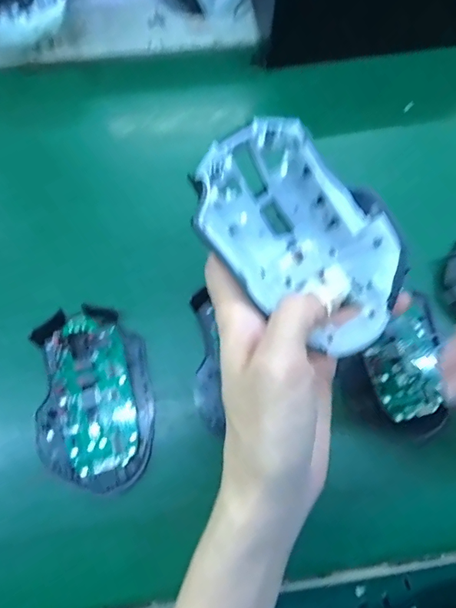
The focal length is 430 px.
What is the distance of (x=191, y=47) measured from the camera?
1.191ft

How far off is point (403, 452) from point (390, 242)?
0.19 meters

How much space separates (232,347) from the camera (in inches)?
7.47

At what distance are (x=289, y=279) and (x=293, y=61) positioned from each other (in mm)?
223

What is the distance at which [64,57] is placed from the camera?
0.36m

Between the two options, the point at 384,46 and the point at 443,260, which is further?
the point at 384,46

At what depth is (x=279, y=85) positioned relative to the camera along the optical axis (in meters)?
0.36

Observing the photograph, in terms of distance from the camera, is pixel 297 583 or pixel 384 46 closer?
pixel 297 583

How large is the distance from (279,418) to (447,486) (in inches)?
8.45

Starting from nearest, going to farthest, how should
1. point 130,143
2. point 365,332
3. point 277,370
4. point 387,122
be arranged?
1. point 277,370
2. point 365,332
3. point 387,122
4. point 130,143

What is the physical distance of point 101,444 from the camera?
0.27 m

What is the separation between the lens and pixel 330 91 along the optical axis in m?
0.36

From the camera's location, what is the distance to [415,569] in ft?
0.87

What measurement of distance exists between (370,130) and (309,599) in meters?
0.35

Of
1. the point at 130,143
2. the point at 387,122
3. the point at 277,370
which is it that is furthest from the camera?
the point at 130,143

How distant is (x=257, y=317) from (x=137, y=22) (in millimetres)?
315

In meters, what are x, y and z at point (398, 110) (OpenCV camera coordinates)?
(0.140, -0.159, 0.353)

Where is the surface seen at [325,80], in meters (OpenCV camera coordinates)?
(0.081, -0.184, 0.353)

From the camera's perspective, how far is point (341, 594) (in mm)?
260

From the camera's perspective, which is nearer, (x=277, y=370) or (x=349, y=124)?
(x=277, y=370)

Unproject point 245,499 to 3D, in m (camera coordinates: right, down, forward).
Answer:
(0.007, 0.079, 0.175)

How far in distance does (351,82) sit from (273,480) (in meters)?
0.32

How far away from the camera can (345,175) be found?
374 mm
